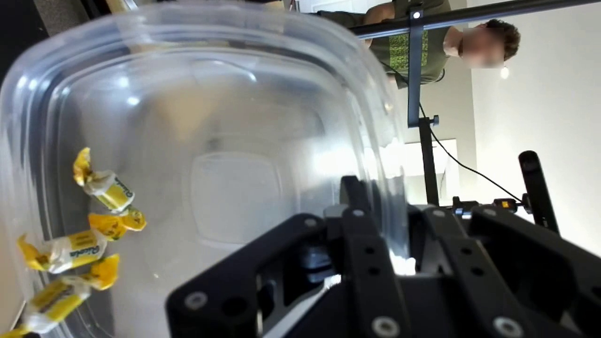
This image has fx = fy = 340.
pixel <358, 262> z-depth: 0.09 metres
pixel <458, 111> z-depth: 3.24 metres
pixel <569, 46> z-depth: 2.26 metres
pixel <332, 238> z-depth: 0.12 metres
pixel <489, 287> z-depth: 0.08 metres
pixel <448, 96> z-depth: 3.21 metres
